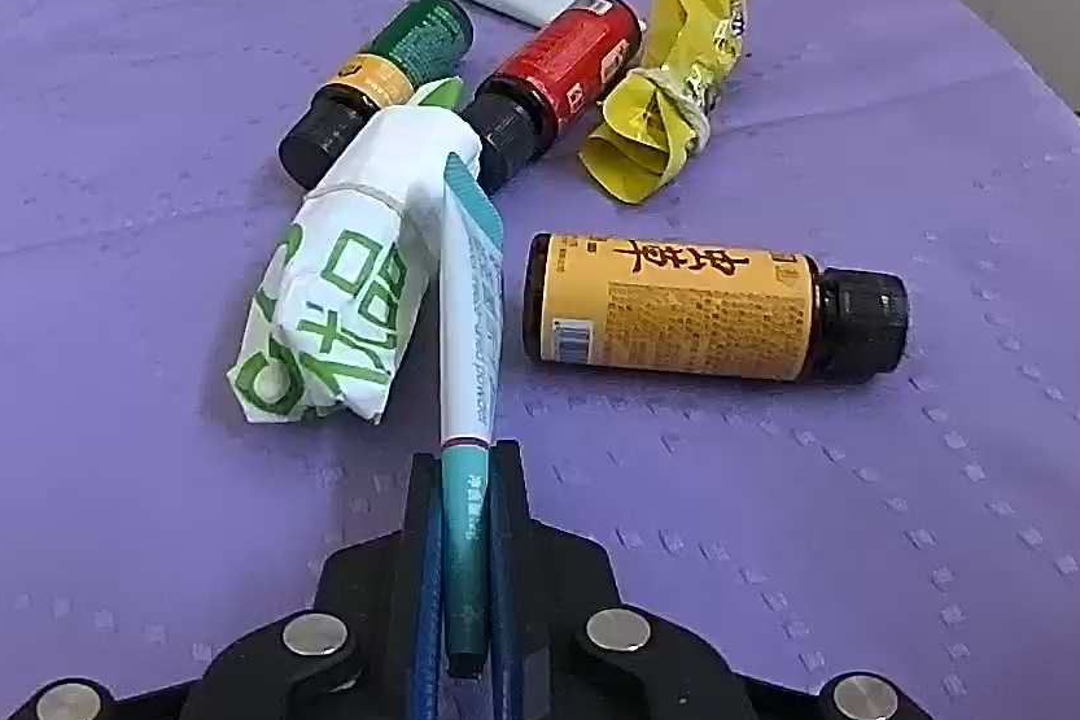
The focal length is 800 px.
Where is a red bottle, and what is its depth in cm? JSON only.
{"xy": [556, 78], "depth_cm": 18.9}
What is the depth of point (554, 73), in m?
0.19
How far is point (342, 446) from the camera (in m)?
0.14
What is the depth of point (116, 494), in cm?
13.7
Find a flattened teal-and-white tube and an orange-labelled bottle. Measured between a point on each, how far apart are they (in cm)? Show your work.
Flattened teal-and-white tube: pixel (468, 344), depth: about 12.9 cm
Orange-labelled bottle: pixel (667, 308), depth: about 13.3 cm
Difference across the image: about 3.4 cm
Depth difference = 13.3 - 12.9 = 0.4 cm
Distance = sqrt(difference across the image^2 + depth difference^2) = sqrt(3.4^2 + 0.4^2) = 3.4 cm
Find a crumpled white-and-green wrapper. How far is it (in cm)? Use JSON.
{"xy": [329, 318], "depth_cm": 13.0}
